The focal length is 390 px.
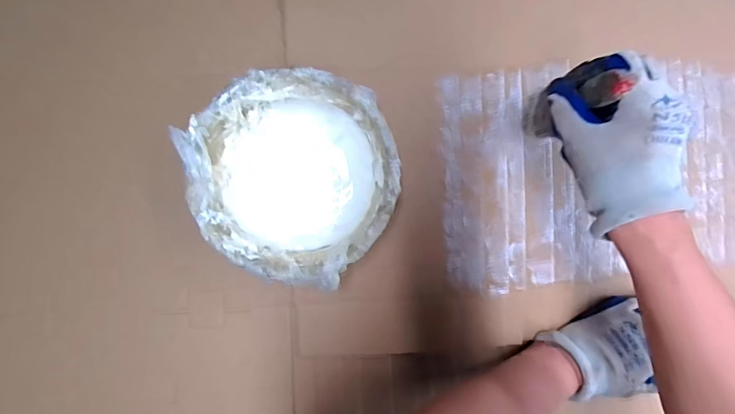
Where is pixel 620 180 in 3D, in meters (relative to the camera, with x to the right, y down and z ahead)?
(0.177, -0.019, 0.272)

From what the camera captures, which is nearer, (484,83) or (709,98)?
(484,83)

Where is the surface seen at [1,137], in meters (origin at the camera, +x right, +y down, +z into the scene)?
(-0.451, -0.086, 0.478)

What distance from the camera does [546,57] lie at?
1.466ft

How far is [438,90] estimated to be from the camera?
1.401ft

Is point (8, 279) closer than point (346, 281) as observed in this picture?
No

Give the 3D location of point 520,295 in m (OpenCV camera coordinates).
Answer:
(0.174, 0.101, 0.437)

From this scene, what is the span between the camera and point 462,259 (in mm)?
424

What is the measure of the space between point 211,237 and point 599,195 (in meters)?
0.324

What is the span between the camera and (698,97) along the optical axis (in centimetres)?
47.2

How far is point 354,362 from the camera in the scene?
42.5cm

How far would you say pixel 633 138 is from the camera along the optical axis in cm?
26.7

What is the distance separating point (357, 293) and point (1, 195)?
0.463 metres

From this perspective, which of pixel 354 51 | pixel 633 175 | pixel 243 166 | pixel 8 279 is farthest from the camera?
pixel 8 279

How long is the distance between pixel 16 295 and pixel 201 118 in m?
0.433

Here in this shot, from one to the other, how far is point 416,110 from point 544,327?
11.30 inches

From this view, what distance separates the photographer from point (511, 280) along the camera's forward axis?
1.425 ft

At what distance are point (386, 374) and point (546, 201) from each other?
26.7cm

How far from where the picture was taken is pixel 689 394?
267 millimetres

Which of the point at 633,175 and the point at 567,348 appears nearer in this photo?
the point at 633,175

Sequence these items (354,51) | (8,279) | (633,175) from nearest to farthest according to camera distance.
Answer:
(633,175) < (354,51) < (8,279)

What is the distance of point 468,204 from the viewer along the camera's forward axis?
0.426 metres

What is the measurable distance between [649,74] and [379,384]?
1.259 feet
